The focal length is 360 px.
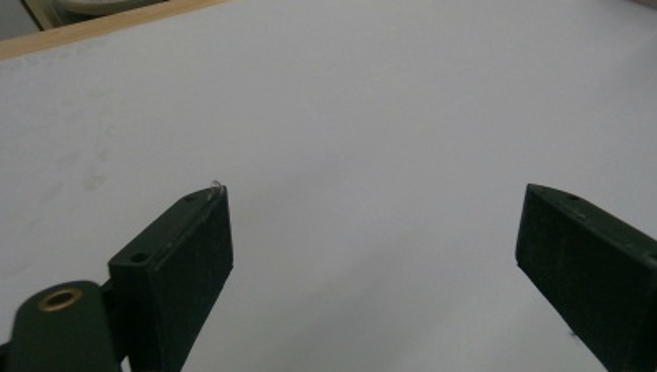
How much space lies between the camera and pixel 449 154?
0.219 m

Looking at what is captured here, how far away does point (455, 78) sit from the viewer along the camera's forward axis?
270 millimetres

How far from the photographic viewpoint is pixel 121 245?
0.600 feet

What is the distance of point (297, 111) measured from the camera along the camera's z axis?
0.249 m

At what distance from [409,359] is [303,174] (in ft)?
0.369

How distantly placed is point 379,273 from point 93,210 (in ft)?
0.516

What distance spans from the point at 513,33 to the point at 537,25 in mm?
31

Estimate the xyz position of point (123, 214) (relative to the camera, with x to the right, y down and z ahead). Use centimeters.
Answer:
(-11.1, 1.5, 19.5)

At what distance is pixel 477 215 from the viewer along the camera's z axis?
0.190 metres

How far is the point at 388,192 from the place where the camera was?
201 millimetres

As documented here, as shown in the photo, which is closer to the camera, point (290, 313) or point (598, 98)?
point (290, 313)

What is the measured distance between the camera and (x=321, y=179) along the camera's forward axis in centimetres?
20.8

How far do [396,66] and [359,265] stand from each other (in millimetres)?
175

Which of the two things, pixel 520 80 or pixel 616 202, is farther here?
pixel 520 80

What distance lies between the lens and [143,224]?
0.626 feet

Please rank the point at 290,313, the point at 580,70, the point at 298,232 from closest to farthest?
the point at 290,313
the point at 298,232
the point at 580,70

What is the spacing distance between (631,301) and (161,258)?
88 millimetres

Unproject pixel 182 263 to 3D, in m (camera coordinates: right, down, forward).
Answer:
(-0.030, 0.016, 0.074)

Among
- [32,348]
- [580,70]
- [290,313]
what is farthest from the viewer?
[580,70]

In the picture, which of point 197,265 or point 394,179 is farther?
point 394,179

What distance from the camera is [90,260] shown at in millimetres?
178

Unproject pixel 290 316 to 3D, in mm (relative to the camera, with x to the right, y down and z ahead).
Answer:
(-17, 57, 158)

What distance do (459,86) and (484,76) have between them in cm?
2.6
